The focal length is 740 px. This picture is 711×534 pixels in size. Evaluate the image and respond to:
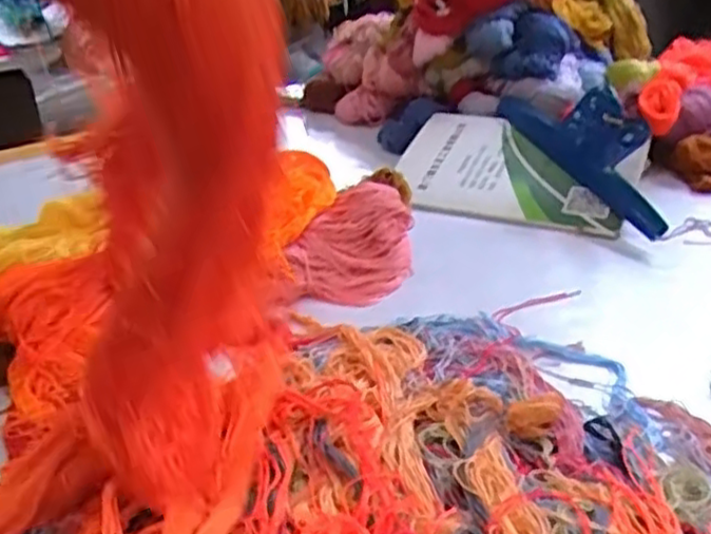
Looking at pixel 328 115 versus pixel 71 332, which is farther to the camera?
pixel 328 115

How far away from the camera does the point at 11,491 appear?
50.5 centimetres

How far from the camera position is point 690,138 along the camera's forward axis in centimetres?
100.6

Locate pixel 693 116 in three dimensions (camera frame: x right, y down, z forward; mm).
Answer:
(474, -211, 1032)

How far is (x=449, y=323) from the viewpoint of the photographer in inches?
26.41

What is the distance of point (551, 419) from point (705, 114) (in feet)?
2.29

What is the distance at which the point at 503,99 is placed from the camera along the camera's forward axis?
1.11 meters

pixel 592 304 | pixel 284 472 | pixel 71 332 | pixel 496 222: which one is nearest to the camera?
pixel 284 472

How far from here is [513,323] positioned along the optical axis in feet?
2.33

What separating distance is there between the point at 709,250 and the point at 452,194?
0.31 metres

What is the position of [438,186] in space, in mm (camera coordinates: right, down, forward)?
(110, -107, 977)

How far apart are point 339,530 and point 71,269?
353mm

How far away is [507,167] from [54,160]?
78.4cm

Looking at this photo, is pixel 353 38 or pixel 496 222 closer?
pixel 496 222

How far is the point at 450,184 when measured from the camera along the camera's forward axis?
973mm

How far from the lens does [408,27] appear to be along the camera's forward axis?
120.4cm

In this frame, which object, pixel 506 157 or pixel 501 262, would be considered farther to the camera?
pixel 506 157

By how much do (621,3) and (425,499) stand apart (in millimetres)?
1031

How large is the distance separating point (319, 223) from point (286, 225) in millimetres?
42

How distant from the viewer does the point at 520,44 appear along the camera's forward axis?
3.592 ft

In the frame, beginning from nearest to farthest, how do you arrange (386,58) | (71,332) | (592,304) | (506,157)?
(71,332) < (592,304) < (506,157) < (386,58)

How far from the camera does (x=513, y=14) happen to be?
113.1 centimetres

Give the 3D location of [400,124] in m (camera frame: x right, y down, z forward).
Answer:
(0.072, -0.231, 1.191)
